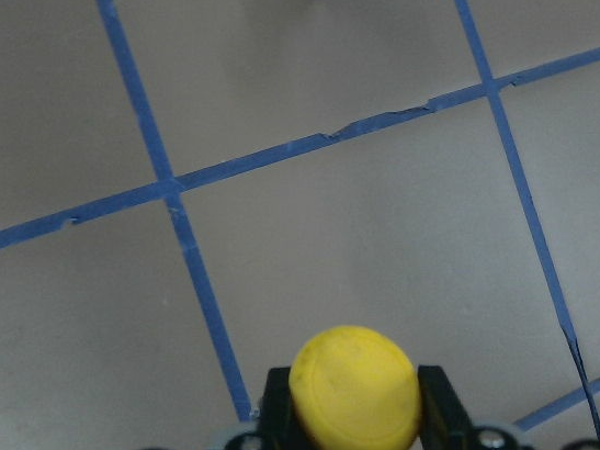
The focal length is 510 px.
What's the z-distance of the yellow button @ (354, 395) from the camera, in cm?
13.9 cm
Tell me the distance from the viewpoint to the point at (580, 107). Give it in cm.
37.8 cm
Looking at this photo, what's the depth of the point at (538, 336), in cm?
36.6 cm
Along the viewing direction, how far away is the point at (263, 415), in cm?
13.0 cm
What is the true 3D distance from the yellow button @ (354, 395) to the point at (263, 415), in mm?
26 mm
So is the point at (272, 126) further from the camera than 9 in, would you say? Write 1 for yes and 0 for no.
1
